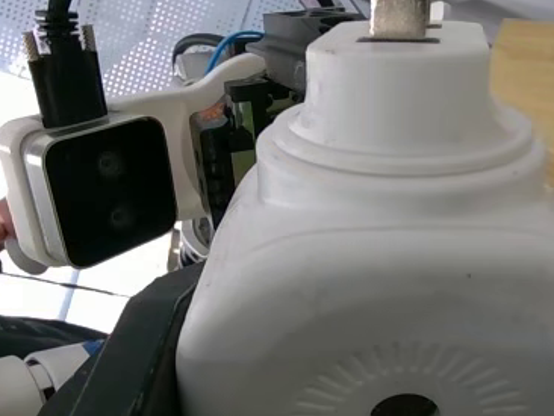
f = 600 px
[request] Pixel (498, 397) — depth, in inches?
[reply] about 3 inches
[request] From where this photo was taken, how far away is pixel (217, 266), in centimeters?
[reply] about 7 centimeters
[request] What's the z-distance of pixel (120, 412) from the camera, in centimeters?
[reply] about 6 centimeters
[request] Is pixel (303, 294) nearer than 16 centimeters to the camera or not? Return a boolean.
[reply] true
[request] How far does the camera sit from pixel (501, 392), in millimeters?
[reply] about 67 millimeters
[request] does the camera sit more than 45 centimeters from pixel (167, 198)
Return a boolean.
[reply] false
